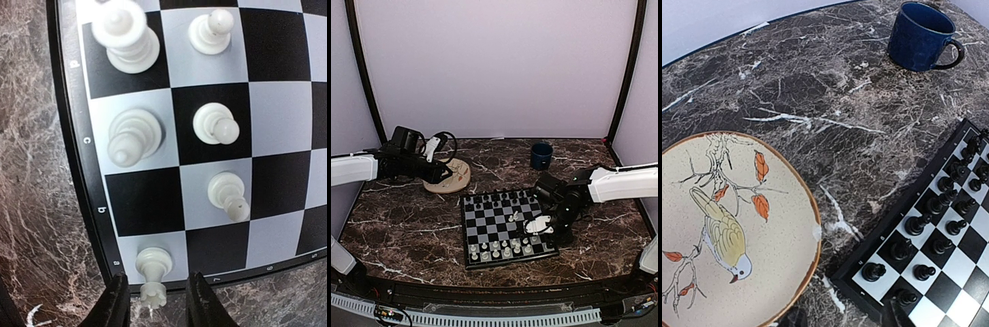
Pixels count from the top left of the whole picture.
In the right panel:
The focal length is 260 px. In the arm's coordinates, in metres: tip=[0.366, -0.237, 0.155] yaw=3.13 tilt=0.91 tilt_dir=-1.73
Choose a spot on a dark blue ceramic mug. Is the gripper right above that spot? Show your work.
Dark blue ceramic mug: pixel (921, 36)
Spot straight below the gripper: (816, 307)
Offset right in the image ~ 0.128 m
Offset up in the image ~ 0.323 m
Image right, in the arm's axes = (cos(yaw), sin(yaw)) = (cos(3.13), sin(3.13)) = (-1.000, 0.012)
Image up, in the arm's axes = (-sin(yaw), cos(yaw)) = (-0.012, -1.000)
Move = offset right * image right + offset up * image up = 0.128 * (-1.000, 0.012) + 0.323 * (-0.012, -1.000) = (-0.132, -0.321) m
Goal = tip + move = (0.366, -0.237) + (-0.132, -0.321) = (0.234, -0.558) m
Distance to move = sqrt((-0.132)**2 + (-0.321)**2) = 0.347 m
Lined up (within 0.02 m)? 0.347 >= 0.02, so no
